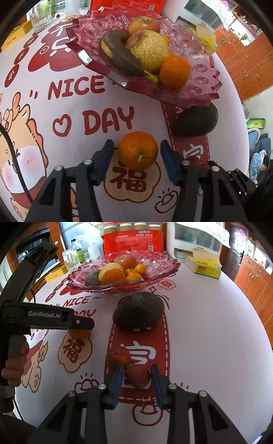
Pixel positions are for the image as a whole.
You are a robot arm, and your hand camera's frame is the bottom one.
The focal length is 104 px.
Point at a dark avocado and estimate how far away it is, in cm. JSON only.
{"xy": [139, 311], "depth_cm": 13.5}
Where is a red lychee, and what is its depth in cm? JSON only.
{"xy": [139, 375], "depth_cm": 11.3}
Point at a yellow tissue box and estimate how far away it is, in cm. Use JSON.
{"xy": [204, 266], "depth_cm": 25.3}
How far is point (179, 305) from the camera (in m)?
0.20
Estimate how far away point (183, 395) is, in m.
0.07
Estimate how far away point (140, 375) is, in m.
0.11
